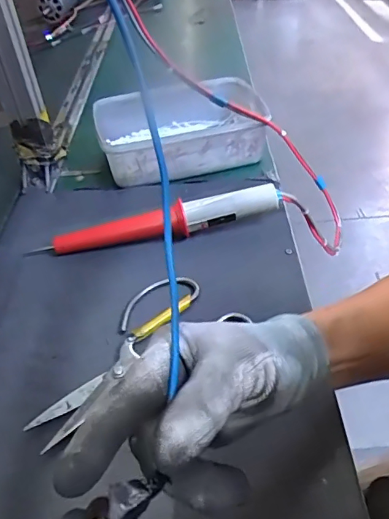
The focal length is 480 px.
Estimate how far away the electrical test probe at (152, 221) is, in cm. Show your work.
Edge pixels: (30, 254), (268, 184)
True span ≈ 27.5 cm
Apparent span = sqrt((268 - 30)^2 + (254 - 184)^2) = 248 px
Depth = focal length * true span / apparent span = 480 * 27.5 / 248 = 53.2 cm
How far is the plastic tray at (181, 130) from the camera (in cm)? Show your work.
Edge pixels: (100, 148), (270, 114)
True span ≈ 24.2 cm
Apparent span = sqrt((270 - 100)^2 + (148 - 114)^2) = 173 px
Depth = focal length * true span / apparent span = 480 * 24.2 / 173 = 67.1 cm
